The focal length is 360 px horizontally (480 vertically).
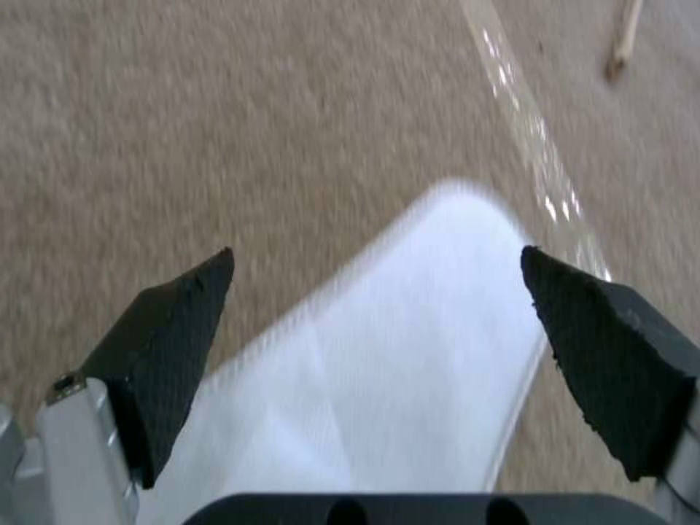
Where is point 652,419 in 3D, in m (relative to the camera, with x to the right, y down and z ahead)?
(0.065, 0.026, 0.076)

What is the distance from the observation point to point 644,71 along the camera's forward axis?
30.7 cm

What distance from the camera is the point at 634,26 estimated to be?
33.7 centimetres

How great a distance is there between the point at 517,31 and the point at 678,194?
144 mm

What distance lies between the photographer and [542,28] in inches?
10.45

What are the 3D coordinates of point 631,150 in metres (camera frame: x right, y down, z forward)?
(0.196, -0.058, 0.249)

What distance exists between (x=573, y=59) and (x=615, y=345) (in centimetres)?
24.3

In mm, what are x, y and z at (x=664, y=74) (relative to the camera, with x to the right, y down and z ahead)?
(284, -127, 324)

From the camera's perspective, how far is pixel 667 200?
0.796 feet

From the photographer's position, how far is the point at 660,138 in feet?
0.892

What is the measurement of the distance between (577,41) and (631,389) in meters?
0.273

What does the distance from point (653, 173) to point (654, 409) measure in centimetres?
23.7

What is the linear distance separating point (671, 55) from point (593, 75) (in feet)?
0.515

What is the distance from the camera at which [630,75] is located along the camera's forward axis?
294 mm

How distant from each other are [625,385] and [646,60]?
34.7 cm

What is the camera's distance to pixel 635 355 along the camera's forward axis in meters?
0.080

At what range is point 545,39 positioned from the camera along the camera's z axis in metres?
0.260

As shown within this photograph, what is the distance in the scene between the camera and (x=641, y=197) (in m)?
0.233
